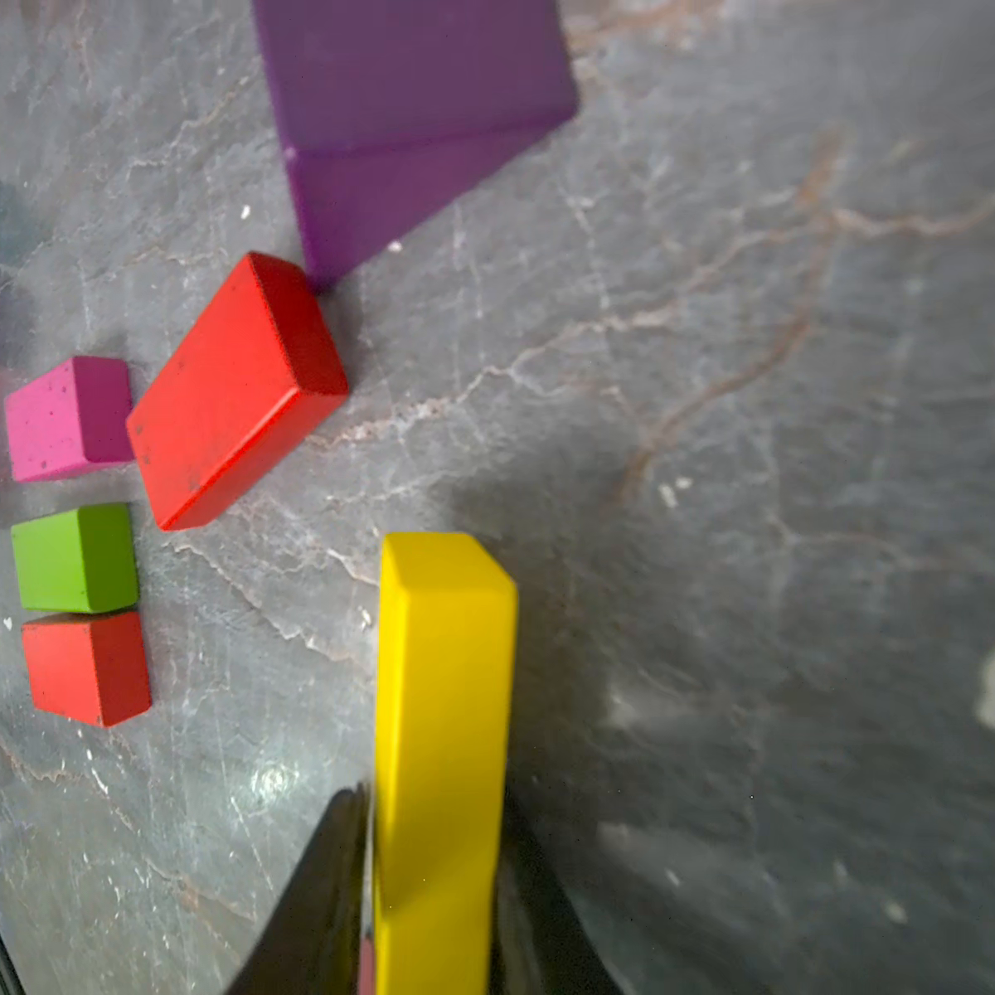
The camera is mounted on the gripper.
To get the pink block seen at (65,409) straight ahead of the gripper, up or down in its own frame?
Up.

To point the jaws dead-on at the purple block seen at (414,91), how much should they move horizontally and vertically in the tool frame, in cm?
Left 0.2 cm; up 10.0 cm.

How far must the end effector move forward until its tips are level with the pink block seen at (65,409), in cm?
About 8.9 cm.

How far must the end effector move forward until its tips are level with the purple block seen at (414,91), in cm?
About 3.0 cm.

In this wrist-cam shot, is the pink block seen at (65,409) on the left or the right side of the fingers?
Left.

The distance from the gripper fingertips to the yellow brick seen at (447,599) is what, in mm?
About 49 mm.

